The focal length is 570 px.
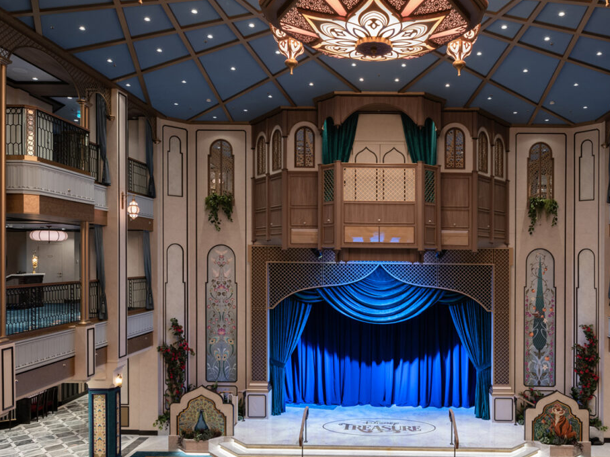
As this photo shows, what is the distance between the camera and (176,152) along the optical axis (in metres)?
13.2

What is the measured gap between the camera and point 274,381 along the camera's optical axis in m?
13.3

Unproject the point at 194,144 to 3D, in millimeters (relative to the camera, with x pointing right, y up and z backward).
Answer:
(-2454, 1916, -13295)

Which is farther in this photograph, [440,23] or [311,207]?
[311,207]

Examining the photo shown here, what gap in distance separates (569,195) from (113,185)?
947 cm

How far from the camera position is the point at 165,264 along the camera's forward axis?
12.9 m

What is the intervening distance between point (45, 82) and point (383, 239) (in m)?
7.24

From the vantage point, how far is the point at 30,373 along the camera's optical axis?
28.3ft

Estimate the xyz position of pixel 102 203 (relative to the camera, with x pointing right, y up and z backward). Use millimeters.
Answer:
(-3582, 447, -10757)

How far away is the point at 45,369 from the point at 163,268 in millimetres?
4121

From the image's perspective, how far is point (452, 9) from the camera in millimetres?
2206

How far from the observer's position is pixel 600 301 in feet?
37.9

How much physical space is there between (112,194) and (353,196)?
4473 millimetres

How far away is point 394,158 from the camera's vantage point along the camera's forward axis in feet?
40.1

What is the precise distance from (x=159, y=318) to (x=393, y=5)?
11526mm

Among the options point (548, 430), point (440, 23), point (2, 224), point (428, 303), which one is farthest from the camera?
point (428, 303)

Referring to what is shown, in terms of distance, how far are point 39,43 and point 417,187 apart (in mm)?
6787

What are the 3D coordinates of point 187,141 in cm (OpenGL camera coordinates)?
(-262, 197, -1329)

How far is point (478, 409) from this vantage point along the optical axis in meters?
12.8

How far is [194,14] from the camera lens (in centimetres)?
909

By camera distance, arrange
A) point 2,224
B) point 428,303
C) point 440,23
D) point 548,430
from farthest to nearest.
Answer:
point 428,303, point 548,430, point 2,224, point 440,23

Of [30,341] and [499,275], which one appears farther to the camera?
[499,275]

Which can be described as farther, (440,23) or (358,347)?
(358,347)
